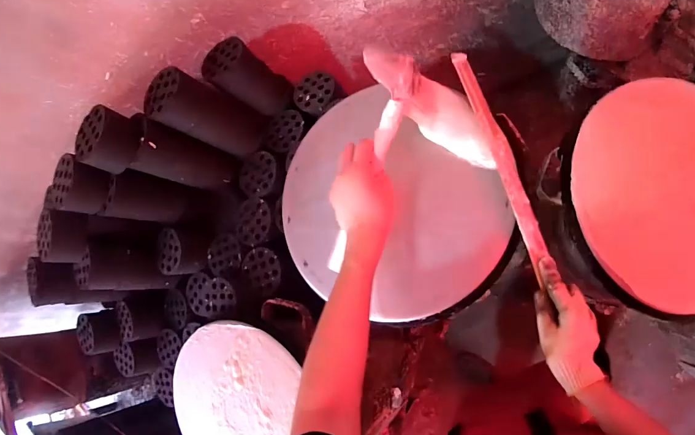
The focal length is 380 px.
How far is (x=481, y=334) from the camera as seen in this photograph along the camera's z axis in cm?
128.4

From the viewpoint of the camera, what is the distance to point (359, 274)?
0.429 metres

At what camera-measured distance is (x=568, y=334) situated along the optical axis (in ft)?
1.252

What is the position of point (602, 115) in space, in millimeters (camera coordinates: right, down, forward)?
(374, -162, 460)

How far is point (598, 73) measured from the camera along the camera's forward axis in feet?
2.665

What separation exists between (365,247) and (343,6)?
69.9 centimetres

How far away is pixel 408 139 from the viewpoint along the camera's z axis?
559mm

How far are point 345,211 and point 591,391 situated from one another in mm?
379

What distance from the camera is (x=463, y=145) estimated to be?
0.508m

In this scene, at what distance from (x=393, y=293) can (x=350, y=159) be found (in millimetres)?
207

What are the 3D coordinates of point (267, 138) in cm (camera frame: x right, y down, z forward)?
(-18.4, -17.4, 82.5)

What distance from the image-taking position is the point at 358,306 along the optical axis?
1.367 feet

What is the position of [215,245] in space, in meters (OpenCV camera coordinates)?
(-0.303, 0.060, 0.819)

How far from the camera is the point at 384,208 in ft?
1.455

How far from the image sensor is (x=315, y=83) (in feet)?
2.591

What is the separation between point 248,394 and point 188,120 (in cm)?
50.5
